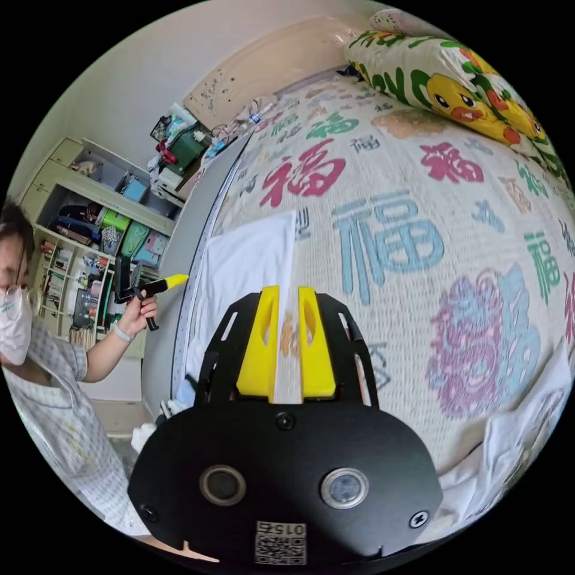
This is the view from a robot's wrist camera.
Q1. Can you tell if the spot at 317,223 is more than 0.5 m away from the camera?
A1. No

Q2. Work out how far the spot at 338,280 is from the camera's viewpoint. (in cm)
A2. Somewhere near 20.3 cm.

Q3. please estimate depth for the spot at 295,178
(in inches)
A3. Around 12.6 in.

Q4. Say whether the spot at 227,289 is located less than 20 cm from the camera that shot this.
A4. No

